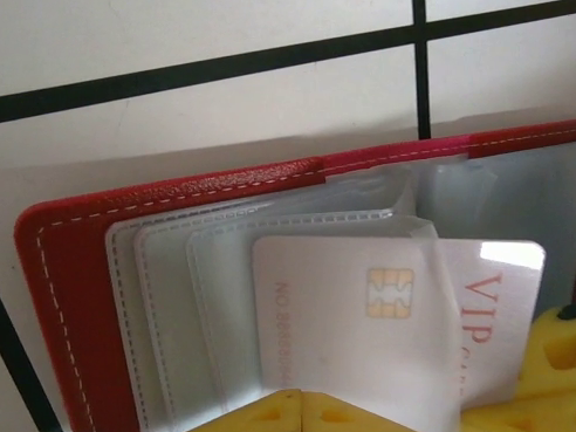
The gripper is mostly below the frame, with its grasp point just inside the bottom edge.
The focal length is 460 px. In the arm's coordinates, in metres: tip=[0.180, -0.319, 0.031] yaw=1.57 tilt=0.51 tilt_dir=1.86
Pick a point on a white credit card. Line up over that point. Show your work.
White credit card: at (354, 314)
Where the gripper would land: (283, 395)
Offset right in the picture ≈ 0.011 m
Offset up in the picture ≈ 0.021 m
Picture right, in the arm's axes = (cos(yaw), sin(yaw)) = (cos(1.57), sin(1.57)) = (0.001, 1.000)
Picture up, in the arm's axes = (-sin(yaw), cos(yaw)) = (-1.000, 0.001)
Move = offset right · picture right + offset up · picture up = 0.011 · (0.001, 1.000) + 0.021 · (-1.000, 0.001) = (-0.021, 0.011) m
New position = tip + move = (0.180, -0.319) + (-0.021, 0.011) = (0.159, -0.308) m
Length of the move = √((-0.021)² + 0.011²) = 0.024 m
Already lined up (within 0.02 m)? 0.024 ≥ 0.02, so no
